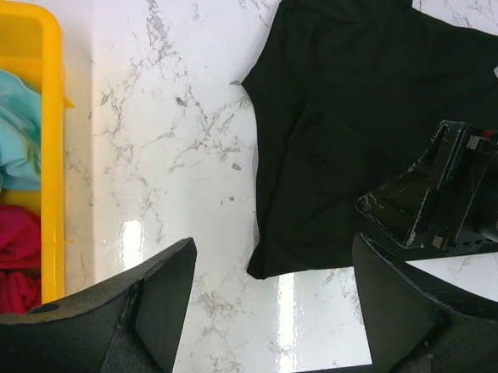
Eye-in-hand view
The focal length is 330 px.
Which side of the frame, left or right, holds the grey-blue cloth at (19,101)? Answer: left
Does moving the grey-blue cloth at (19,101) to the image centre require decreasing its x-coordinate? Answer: no
